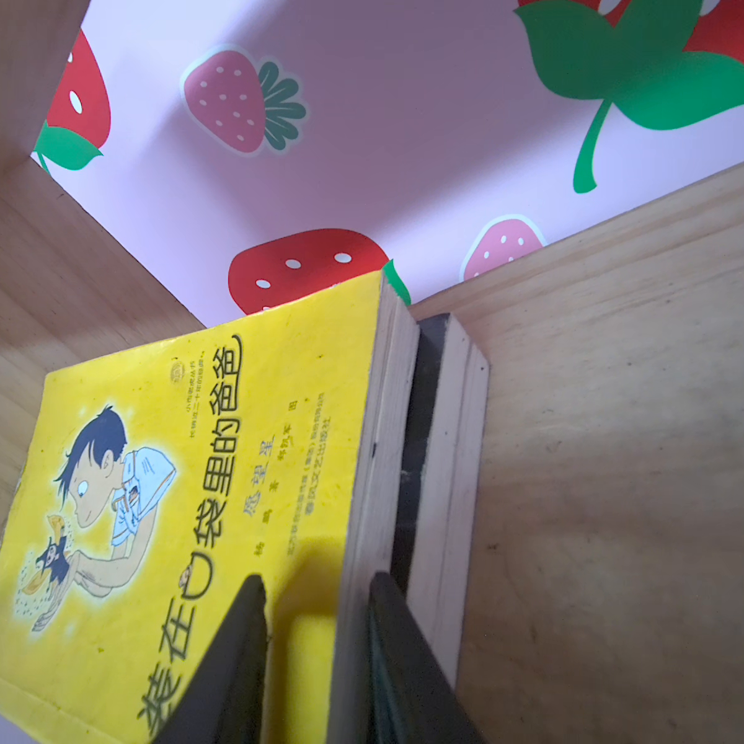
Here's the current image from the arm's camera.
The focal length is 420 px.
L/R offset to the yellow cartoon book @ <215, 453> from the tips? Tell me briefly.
Looks like 34 millimetres left.

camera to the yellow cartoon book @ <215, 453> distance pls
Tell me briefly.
Approximately 146 millimetres.

